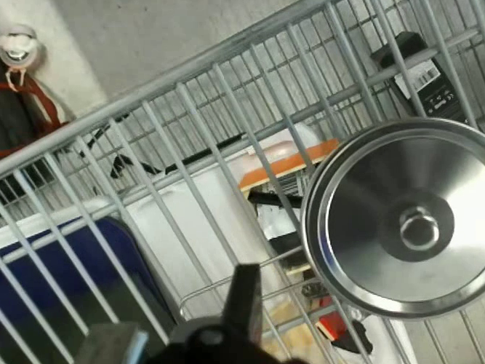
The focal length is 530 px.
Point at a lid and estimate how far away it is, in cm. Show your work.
Pixel: (414, 204)
Endpoints: (387, 124), (439, 313)
Span in pixels = sqrt((439 - 387)^2 + (313 - 124)^2) = 196 px
Actual span: about 9.7 cm
Distance = focal length * actual span / span in pixels = 530 * 9.7 / 196 = 26.2 cm
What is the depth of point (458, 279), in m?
0.26
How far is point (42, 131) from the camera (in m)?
0.95
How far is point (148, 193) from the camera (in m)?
0.29
